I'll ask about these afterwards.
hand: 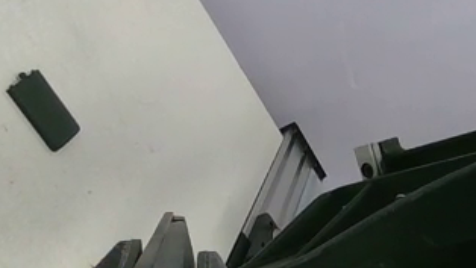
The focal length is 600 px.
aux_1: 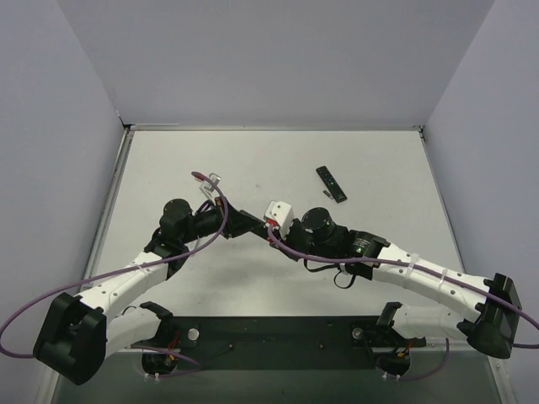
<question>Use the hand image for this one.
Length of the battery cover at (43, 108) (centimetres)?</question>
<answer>5.8 cm.</answer>
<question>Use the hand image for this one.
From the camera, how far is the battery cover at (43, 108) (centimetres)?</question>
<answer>43.6 cm.</answer>
